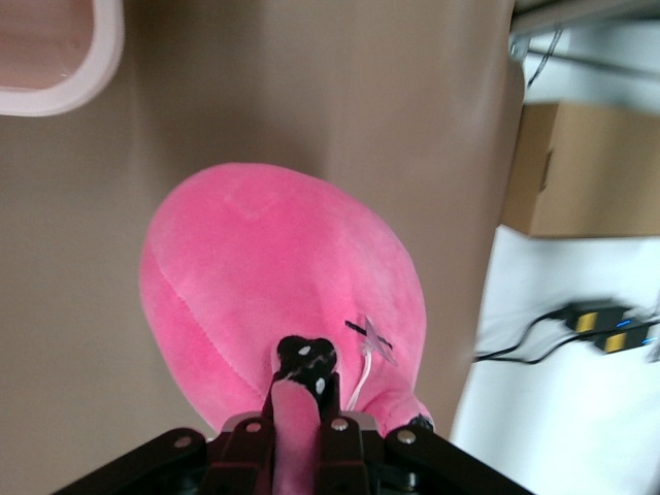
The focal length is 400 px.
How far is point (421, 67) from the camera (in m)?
0.45
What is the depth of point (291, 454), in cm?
12.0
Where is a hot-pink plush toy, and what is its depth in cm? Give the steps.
Position in the image: (260, 257)
Edge pixels: (176, 380), (400, 243)
Span in pixels = √((400 − 176)² + (380 − 243)²) = 263 px
Actual span ≈ 14.5 cm
Depth = focal length × actual span ÷ span in pixels = 400 × 14.5 ÷ 263 = 22.1 cm
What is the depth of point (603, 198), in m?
0.52
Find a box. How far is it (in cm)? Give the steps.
Position in the image: (585, 170)
Edge pixels: (580, 104), (580, 237)
Span in pixels = 237 − 104 = 133 px
Actual span ≈ 17.1 cm
Depth = focal length × actual span ÷ span in pixels = 400 × 17.1 ÷ 133 = 51.4 cm
